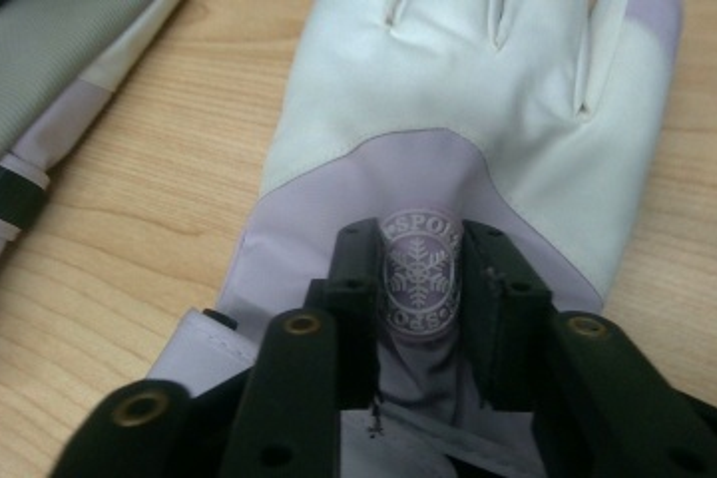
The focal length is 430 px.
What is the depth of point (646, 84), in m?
0.14
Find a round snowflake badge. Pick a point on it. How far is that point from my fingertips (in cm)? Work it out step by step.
Where the fingertips would meet: at (410, 263), depth ≈ 11.2 cm
Round snowflake badge: at (421, 232), depth ≈ 9.7 cm
Ahead = object depth - fingertip depth = 9.7 - 11.2 = -1.5 cm
Right of the fingertips ≈ 0.1 cm
Down from the fingertips ≈ -0.8 cm
Total distance = sqrt(ahead^2 + right^2 + down^2) = sqrt((-1.5)^2 + 0.1^2 + (-0.8)^2) = 1.7 cm
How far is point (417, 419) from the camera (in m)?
0.09
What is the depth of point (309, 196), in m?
0.13
